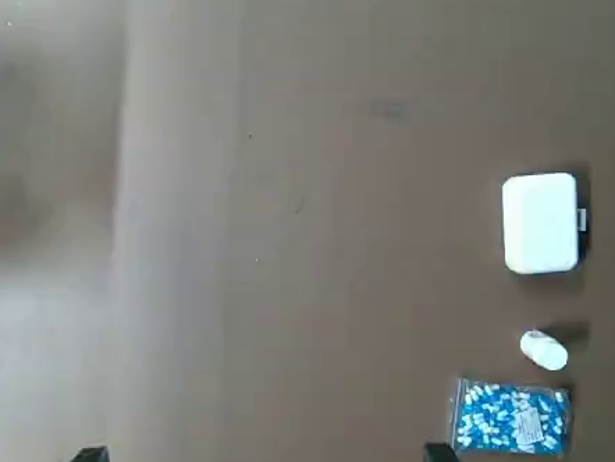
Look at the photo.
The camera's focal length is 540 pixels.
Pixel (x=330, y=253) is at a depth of 63.1cm.
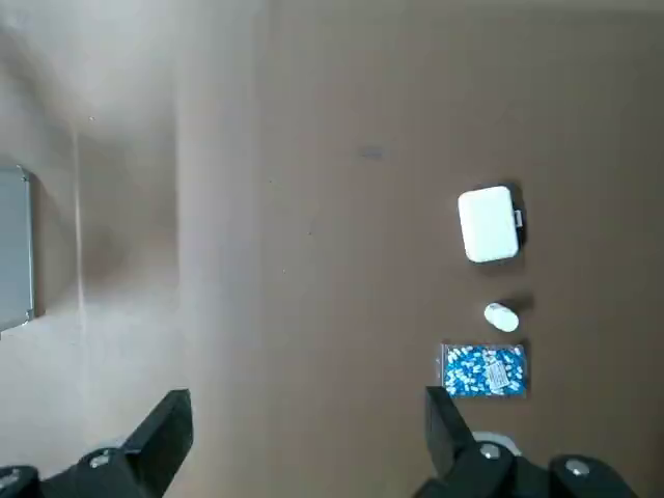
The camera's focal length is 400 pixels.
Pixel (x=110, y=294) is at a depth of 64.9cm.
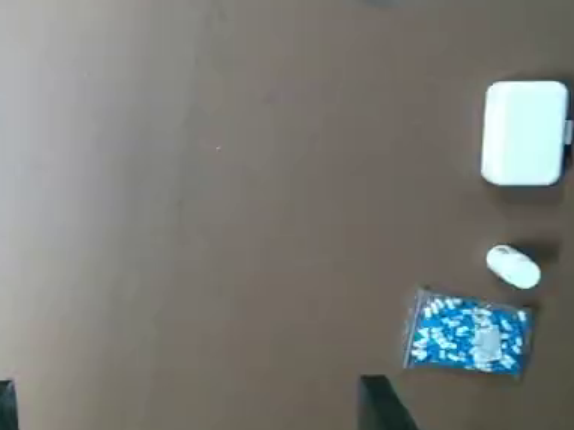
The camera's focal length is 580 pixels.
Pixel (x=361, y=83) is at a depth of 62.7cm.
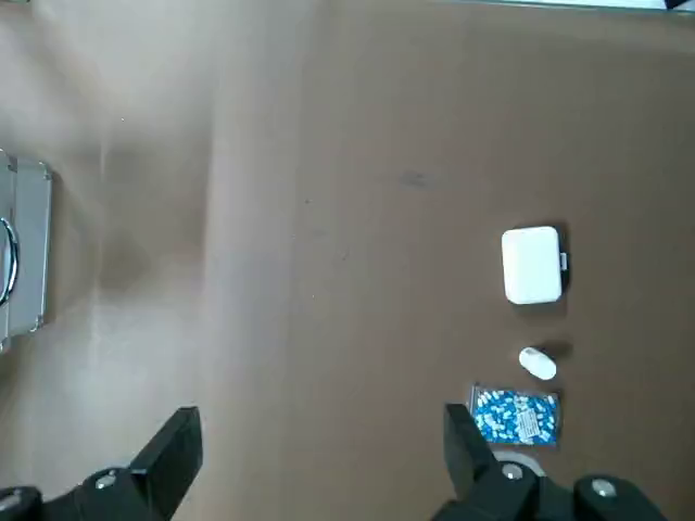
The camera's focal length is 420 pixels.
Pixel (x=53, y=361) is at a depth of 64.7cm.
